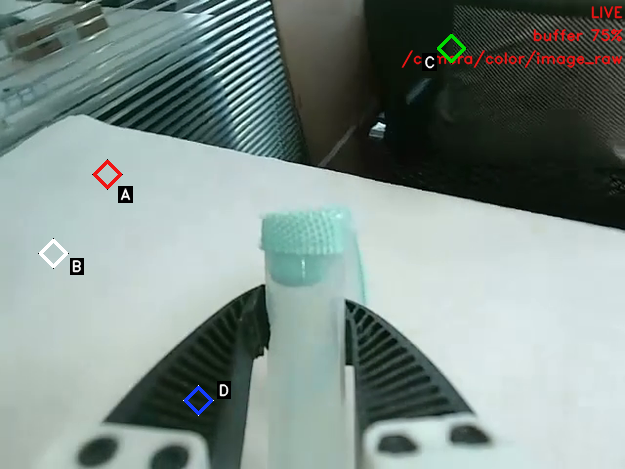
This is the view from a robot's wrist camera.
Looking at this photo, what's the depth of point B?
461 mm

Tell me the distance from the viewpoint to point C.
575 mm

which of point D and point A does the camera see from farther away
point A

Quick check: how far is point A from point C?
466 mm

